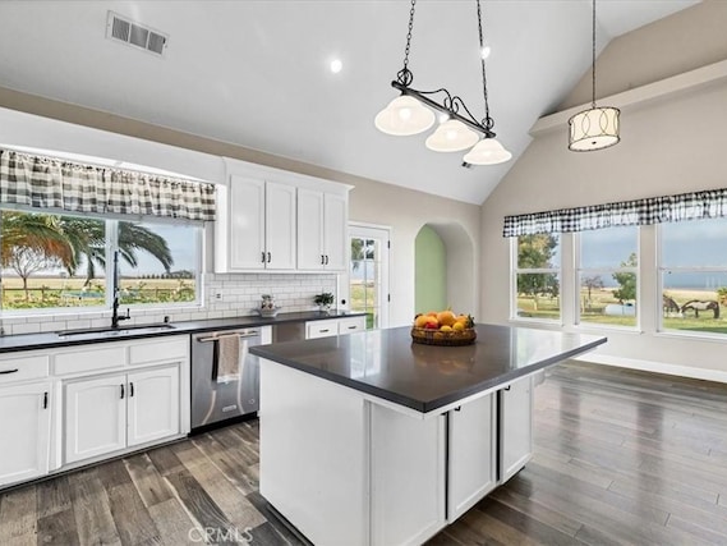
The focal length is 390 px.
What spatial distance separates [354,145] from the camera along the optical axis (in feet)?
15.2

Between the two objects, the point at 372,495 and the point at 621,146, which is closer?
the point at 372,495

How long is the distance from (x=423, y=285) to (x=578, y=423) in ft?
12.8

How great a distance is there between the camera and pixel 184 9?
9.28ft

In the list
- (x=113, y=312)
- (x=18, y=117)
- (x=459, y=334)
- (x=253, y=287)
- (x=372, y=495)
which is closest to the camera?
(x=372, y=495)

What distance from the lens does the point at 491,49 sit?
4283 mm

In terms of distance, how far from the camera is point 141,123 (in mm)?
3402

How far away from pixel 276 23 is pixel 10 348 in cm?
293

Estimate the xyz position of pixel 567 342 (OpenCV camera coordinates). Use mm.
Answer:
(1163, 392, 2166)

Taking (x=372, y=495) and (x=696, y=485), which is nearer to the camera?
(x=372, y=495)

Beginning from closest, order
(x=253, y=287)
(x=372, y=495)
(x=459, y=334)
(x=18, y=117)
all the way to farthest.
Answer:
1. (x=372, y=495)
2. (x=459, y=334)
3. (x=18, y=117)
4. (x=253, y=287)

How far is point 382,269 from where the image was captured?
18.0 ft

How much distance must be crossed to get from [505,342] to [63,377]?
2793 mm

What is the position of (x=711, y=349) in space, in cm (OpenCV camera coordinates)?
(421, 93, 457)

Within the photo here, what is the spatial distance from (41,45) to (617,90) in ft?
20.9

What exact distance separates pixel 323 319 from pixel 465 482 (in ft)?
7.40

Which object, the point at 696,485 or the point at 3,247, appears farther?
the point at 3,247

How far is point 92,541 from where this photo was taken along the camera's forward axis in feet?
6.46

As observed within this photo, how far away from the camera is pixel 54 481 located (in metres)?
2.52

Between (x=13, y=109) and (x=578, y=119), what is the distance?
13.3 feet

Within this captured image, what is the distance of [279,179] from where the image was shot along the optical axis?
156 inches

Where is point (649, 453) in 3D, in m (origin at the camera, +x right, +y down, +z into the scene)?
(2.10, 1.32, 2.78)

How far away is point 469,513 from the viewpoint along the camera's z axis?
213 centimetres
